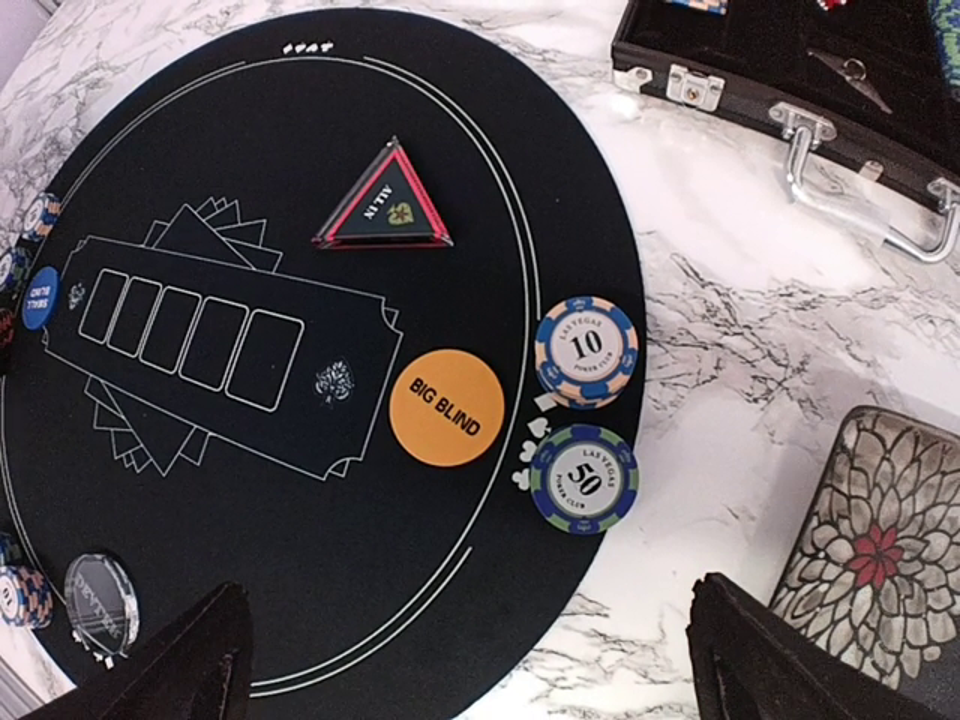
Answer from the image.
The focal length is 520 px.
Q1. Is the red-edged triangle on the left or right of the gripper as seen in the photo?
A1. Left.

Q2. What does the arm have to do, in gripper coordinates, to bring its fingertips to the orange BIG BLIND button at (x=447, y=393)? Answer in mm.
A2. Left 9 millimeters, down 20 millimeters, forward 125 millimeters.

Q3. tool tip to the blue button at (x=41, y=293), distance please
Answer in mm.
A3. 382 millimeters.

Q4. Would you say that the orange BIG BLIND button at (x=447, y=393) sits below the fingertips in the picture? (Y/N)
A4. N.

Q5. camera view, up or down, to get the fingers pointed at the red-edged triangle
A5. Up.

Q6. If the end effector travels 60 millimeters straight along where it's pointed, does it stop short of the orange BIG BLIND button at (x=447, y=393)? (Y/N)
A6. Y.

